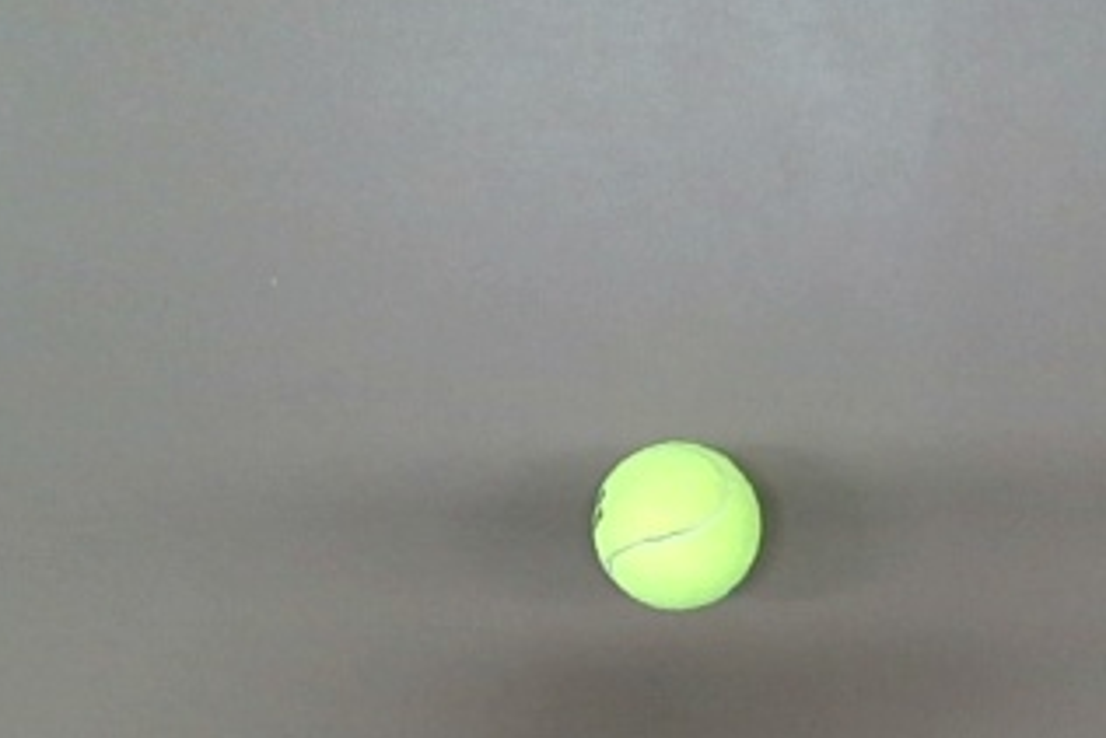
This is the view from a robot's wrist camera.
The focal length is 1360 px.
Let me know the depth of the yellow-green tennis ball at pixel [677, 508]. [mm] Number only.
500

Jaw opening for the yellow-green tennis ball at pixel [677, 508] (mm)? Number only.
62

